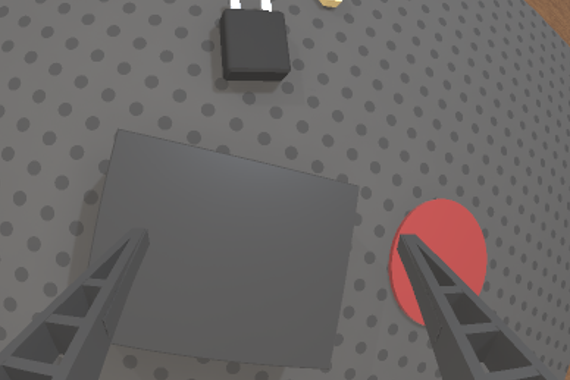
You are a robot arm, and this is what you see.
**Question:** What planar move lines the claw up with the coaster at pixel (447, 241), no forward motion?
[A] 0.133 metres left; 0.103 metres up
[B] 0.133 metres left; 0.103 metres down
[C] 0.133 metres right; 0.103 metres up
[D] 0.133 metres right; 0.103 metres down
**Answer:** [D]

**Question:** Sideways and up-down adjustment to point the claw at the plug at pixel (253, 43)?
[A] 0.014 metres left; 0.037 metres down
[B] 0.014 metres left; 0.037 metres up
**Answer:** [B]

**Question:** What's the along-axis gap between the gripper tips and the plug at pixel (253, 43)?
[A] 0.164 metres
[B] 0.301 metres
**Answer:** [A]

